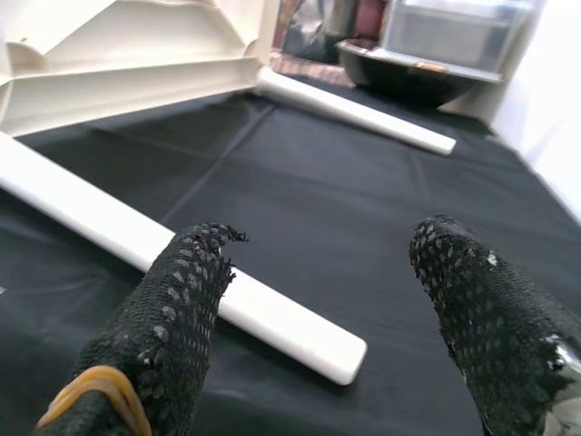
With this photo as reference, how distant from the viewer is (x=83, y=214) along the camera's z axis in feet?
0.80

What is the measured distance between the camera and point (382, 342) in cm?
23.2

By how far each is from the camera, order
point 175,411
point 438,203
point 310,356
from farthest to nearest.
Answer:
point 438,203 > point 310,356 > point 175,411

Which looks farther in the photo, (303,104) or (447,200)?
(303,104)

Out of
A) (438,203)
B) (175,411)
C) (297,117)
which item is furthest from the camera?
(297,117)

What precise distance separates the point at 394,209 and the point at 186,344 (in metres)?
0.36

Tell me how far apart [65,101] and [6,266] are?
0.19 m

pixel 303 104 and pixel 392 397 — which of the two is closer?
pixel 392 397

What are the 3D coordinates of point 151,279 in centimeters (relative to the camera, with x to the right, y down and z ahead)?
(-2.7, 1.2, 7.0)

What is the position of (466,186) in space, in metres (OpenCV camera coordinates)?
(0.234, -0.038, 0.488)

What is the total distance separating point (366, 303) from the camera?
0.858ft

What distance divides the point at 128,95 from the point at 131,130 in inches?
1.66

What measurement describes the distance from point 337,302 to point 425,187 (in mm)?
266

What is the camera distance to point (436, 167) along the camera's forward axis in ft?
1.74

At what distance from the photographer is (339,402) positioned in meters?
0.19

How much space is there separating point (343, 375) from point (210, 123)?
0.41 meters

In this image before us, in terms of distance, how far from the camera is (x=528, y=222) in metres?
0.43

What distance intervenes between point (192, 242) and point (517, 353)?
0.217ft

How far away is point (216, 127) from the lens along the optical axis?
0.52 m

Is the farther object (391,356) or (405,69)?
(405,69)

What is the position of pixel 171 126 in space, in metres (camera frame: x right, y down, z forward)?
(-0.159, -0.117, 0.483)

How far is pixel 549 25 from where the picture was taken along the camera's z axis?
2.145 feet

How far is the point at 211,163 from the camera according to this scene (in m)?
0.42
